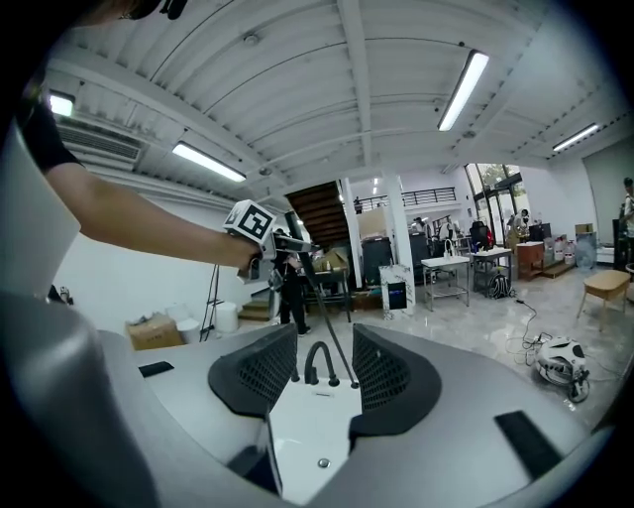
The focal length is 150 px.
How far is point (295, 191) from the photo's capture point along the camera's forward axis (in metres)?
3.435

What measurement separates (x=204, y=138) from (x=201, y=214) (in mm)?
1705

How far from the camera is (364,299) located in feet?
8.767

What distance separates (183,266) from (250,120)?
2.578 m

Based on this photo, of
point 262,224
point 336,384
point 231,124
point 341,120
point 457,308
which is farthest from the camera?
point 457,308

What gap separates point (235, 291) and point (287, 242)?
363.6 centimetres

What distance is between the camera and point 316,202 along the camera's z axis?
3754 millimetres

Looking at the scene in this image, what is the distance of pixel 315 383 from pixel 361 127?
2.776m

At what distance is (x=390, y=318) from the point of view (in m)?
2.132

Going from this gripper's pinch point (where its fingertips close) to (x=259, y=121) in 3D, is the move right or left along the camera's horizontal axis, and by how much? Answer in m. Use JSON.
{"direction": "left", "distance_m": 0.784}

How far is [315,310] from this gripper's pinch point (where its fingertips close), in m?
3.009

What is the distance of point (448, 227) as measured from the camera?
2748 mm

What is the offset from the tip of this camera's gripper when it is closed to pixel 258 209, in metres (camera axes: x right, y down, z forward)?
(-0.116, -0.133, 0.156)

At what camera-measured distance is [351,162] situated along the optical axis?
8.590 feet

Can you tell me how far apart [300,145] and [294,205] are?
6.142 feet

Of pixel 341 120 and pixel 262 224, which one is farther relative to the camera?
pixel 341 120

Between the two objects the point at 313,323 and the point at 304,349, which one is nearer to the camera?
the point at 304,349

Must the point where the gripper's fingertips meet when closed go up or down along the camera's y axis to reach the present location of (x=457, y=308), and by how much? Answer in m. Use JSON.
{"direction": "down", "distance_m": 0.856}

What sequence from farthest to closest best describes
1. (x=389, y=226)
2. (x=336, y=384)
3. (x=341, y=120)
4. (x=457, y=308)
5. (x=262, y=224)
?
(x=389, y=226), (x=457, y=308), (x=341, y=120), (x=336, y=384), (x=262, y=224)

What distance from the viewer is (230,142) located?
4.801 feet

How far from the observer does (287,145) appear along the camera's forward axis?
1986 mm

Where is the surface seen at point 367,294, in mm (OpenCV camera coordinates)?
(825, 787, 2710)

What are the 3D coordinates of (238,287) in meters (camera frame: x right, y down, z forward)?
(-2.064, 0.842, 3.294)

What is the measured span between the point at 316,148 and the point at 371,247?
6.724ft

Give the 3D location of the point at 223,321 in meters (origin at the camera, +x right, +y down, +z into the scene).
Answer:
(-1.817, 1.263, 2.281)

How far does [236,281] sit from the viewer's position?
3.273 metres

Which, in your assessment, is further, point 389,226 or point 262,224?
point 389,226
